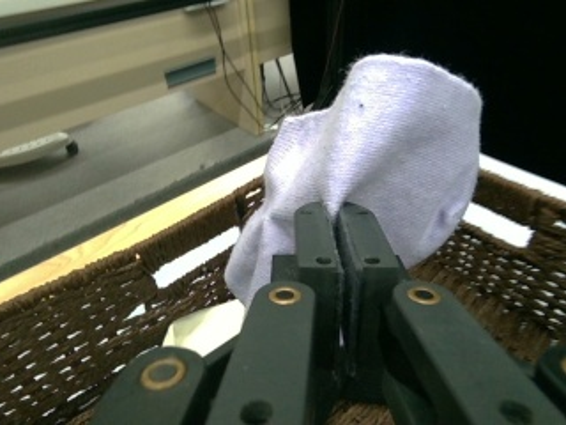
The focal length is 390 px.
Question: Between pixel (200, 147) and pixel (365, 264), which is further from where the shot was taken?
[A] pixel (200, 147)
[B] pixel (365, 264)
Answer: A

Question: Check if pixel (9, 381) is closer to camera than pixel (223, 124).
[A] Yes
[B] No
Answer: A

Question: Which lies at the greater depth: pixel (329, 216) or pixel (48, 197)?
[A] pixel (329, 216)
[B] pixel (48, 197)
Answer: B

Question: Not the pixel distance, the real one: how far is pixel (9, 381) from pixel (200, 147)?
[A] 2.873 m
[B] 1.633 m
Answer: B

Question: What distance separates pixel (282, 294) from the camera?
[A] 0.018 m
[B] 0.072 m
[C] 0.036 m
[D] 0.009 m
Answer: B

